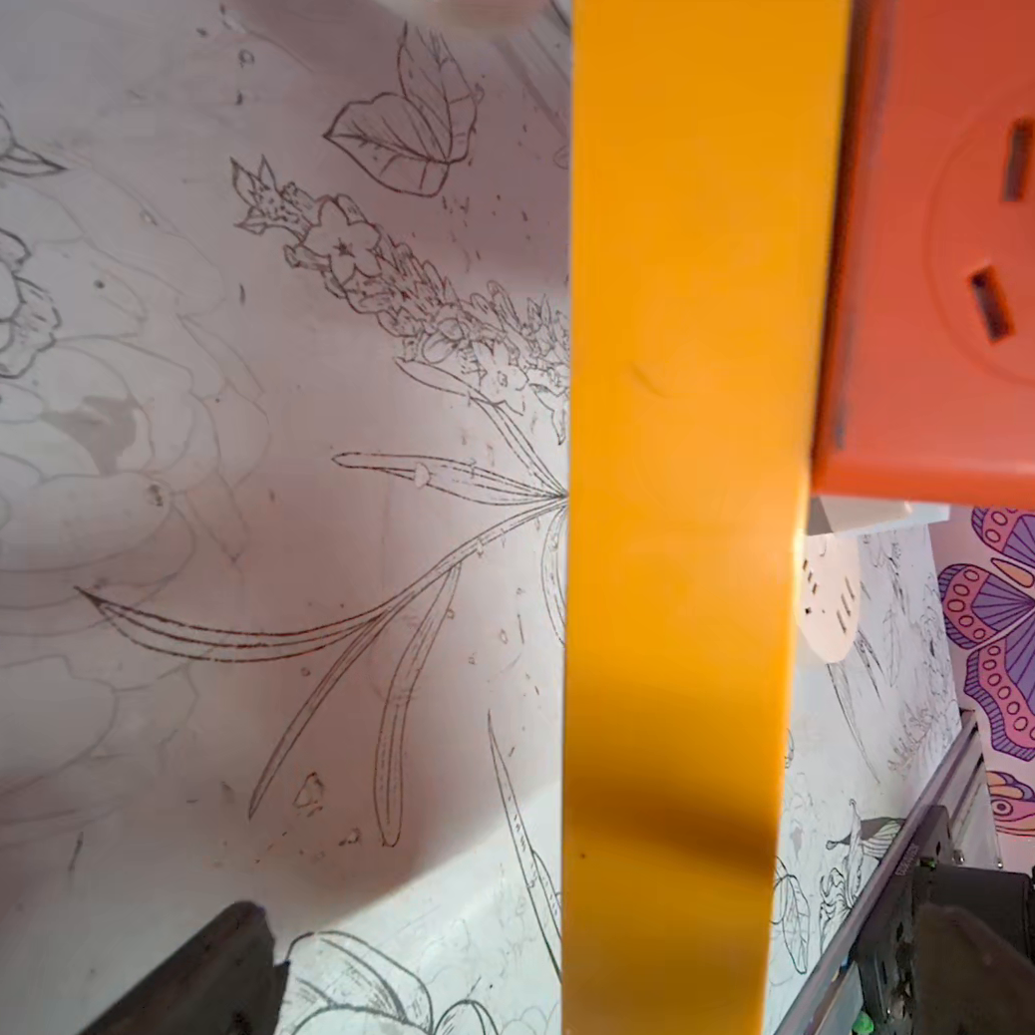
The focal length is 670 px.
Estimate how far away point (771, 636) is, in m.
0.078
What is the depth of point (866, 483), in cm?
7.4
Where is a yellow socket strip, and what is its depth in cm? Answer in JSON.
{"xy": [709, 67], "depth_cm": 6.6}
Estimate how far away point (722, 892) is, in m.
0.087
